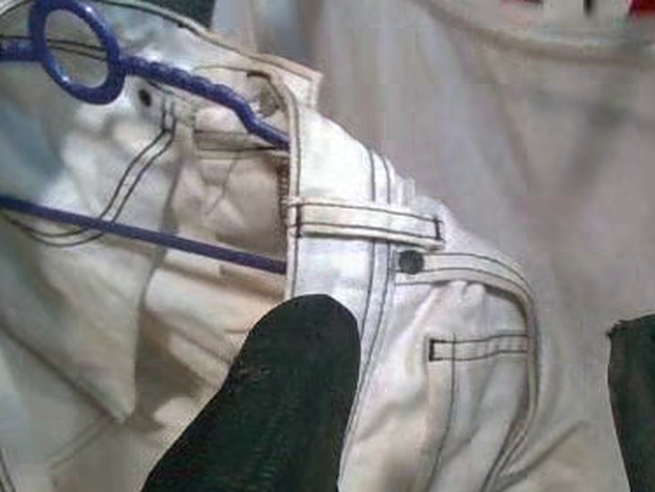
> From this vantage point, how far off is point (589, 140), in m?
0.324 meters
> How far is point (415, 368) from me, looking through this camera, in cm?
21.9 centimeters
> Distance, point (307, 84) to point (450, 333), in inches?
3.7 inches
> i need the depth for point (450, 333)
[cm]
22.4 centimeters
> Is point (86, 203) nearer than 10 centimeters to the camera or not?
nope
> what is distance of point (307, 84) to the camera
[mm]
235 millimeters
